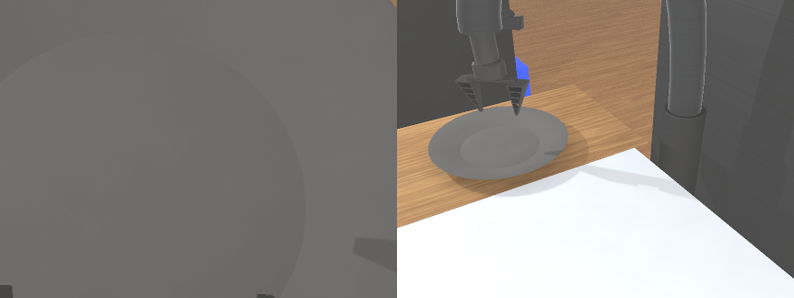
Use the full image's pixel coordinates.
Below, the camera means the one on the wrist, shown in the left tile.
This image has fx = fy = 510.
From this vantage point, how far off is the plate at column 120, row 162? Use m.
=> 0.209 m, roughly.
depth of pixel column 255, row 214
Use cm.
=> I'd estimate 21.6 cm.
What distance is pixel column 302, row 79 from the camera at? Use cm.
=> Close to 20.3 cm.
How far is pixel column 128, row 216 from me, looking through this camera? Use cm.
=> Approximately 21.3 cm.
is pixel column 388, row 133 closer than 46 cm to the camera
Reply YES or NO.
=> YES.
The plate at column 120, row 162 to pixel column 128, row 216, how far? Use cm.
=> I'd say 2.4 cm.
